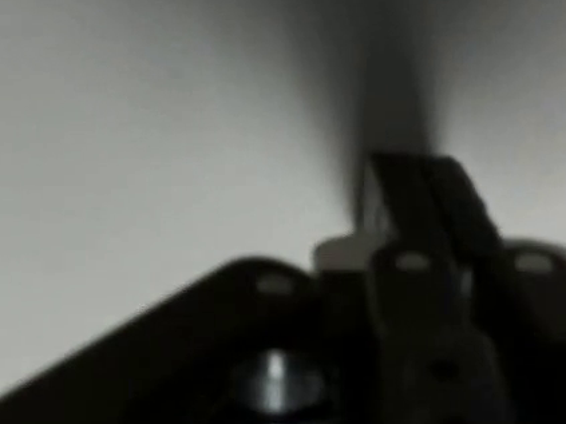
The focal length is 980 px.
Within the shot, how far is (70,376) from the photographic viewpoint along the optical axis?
0.10m

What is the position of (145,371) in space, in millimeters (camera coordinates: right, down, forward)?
(-14, 16, 103)

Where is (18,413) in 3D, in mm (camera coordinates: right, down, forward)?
(-26, 20, 96)

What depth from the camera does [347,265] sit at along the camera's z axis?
13.7 centimetres

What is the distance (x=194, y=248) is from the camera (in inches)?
7.03

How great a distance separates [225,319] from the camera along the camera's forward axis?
0.11 meters

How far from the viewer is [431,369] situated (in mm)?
99

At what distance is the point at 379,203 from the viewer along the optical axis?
150 mm

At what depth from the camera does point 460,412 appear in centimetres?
9.4

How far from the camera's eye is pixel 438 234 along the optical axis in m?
0.14

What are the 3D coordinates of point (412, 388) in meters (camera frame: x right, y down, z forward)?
(0.012, 0.017, 0.096)

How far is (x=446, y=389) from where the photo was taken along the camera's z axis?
96 millimetres
